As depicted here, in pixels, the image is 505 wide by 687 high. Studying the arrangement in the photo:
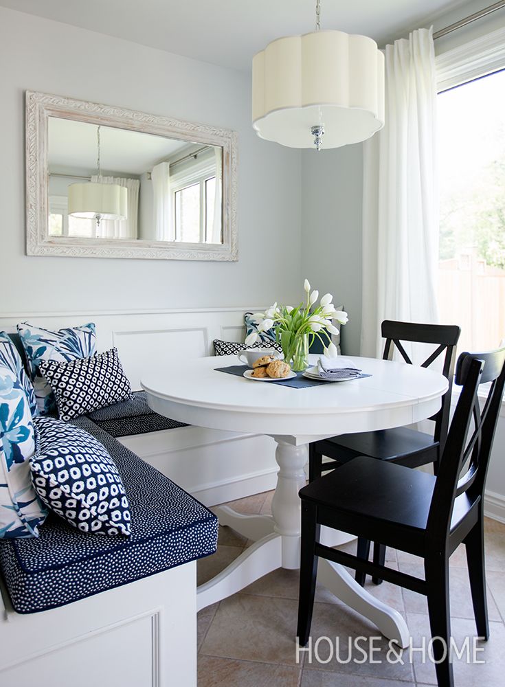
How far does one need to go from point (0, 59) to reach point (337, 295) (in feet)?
7.86

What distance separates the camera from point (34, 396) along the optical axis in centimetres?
240

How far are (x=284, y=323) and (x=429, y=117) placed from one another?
159 centimetres

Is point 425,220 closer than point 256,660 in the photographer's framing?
No

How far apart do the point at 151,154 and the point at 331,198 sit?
4.14 ft

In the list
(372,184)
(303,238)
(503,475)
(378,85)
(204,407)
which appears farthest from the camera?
(303,238)

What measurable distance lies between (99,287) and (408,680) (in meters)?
2.45

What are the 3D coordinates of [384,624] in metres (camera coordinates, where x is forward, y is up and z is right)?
(1.65, -0.89, 0.42)

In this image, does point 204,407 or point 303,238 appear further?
point 303,238

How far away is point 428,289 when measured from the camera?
111 inches

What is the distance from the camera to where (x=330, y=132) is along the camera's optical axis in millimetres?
2055

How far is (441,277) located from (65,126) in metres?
2.26

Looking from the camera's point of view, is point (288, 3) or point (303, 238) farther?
point (303, 238)

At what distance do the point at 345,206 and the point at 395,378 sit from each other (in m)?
1.91

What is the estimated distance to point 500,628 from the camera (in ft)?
5.63

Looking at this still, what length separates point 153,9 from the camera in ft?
8.82

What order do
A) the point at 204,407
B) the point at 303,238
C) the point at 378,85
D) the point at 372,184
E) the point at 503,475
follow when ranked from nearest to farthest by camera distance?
1. the point at 204,407
2. the point at 378,85
3. the point at 503,475
4. the point at 372,184
5. the point at 303,238

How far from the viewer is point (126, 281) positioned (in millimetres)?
3152

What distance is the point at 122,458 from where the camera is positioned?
5.82 feet

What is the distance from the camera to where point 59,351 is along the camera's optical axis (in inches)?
100.0

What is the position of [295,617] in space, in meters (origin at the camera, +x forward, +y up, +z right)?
(1.78, -0.94, 0.15)

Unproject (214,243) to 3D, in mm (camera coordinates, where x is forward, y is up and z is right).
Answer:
(3453, 666, -252)

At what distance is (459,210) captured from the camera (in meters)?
2.80
